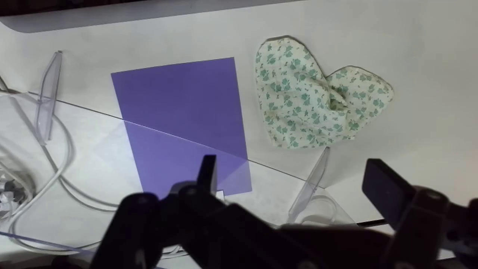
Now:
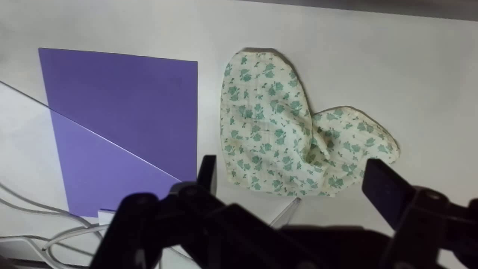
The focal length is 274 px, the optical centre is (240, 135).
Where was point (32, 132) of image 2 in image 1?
[110, 143]
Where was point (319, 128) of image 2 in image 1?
[332, 86]
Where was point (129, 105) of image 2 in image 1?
[186, 103]
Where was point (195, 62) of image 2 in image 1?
[232, 58]
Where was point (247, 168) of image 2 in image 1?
[285, 131]
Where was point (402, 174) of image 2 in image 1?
[400, 108]
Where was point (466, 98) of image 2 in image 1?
[430, 40]
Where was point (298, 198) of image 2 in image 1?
[327, 147]
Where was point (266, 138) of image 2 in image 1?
[296, 103]
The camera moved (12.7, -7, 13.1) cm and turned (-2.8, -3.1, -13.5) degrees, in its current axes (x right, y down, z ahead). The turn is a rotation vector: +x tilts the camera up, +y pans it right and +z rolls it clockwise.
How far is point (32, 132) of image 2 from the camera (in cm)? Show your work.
In image 1: (110, 143)
Lens distortion: small
With the camera's turn undone = (110, 143) rotated by (2.8, 3.1, 13.5) degrees = (131, 101)
Parallax in x = 131 - 32 = 99 px
Pixels from centre = 131 - 240 = -109 px
Depth = (focal length * move right - pixels from centre * move ahead) / parallax = (274 * 12.7 - (-109) * 13.1) / 99 = (3479.8 - (-1427.9)) / 99 = 4907.7 / 99 = 49.6 cm
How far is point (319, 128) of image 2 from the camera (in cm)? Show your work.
In image 1: (332, 86)
Lens distortion: small
With the camera's turn undone = (332, 86) rotated by (2.8, 3.1, 13.5) degrees = (360, 96)
Parallax in x = 360 - 319 = 41 px
Pixels from centre = 360 - 240 = 120 px
Depth = (focal length * move right - pixels from centre * move ahead) / parallax = (274 * 12.7 - 120 * 13.1) / 41 = (3479.8 - 1572) / 41 = 1907.8 / 41 = 46.5 cm
